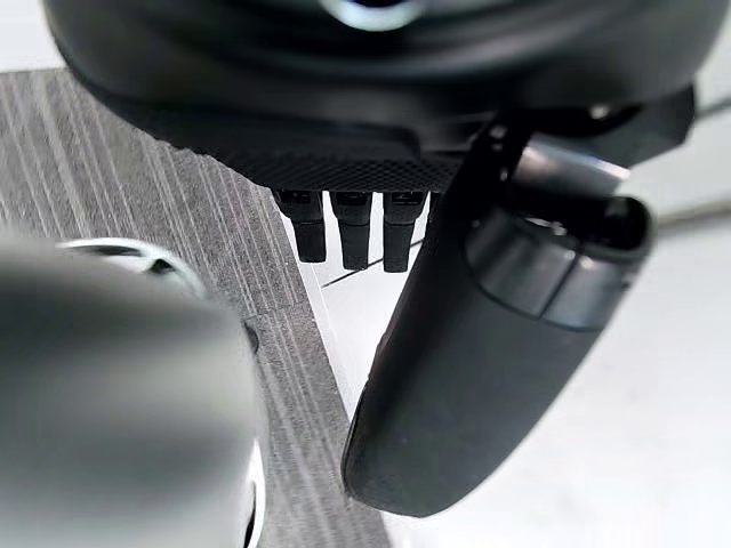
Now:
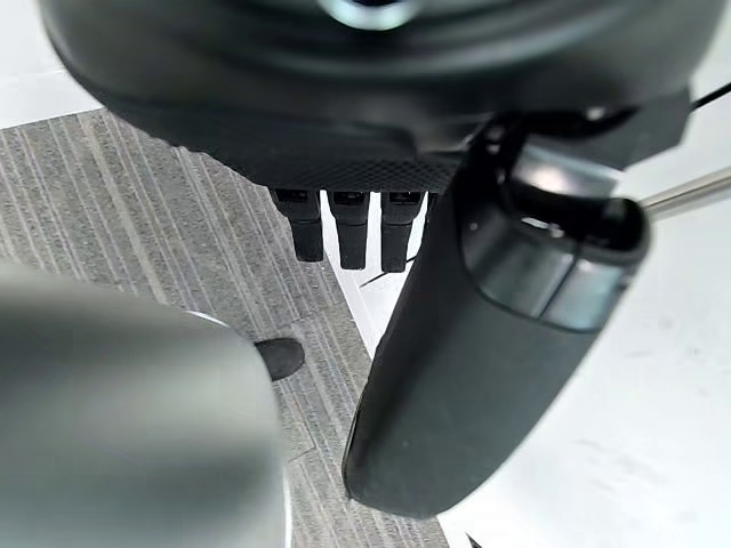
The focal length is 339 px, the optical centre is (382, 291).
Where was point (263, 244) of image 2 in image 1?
[223, 233]
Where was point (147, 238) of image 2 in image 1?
[94, 214]
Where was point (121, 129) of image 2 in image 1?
[77, 95]
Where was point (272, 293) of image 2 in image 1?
[228, 286]
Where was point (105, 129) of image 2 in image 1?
[58, 91]
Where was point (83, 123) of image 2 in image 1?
[35, 82]
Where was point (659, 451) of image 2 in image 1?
[599, 498]
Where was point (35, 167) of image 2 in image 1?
out of view
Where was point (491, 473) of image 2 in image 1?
on the gripper
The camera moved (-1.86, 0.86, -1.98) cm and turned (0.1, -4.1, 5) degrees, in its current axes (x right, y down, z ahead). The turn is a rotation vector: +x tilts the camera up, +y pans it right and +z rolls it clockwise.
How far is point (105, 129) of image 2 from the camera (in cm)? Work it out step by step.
Match in image 1: (58, 91)
Lens distortion: too large to triangulate
Depth ≈ 55.1 cm
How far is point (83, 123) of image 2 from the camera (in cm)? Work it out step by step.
Match in image 1: (35, 82)
Lens distortion: too large to triangulate
Depth ≈ 54.1 cm
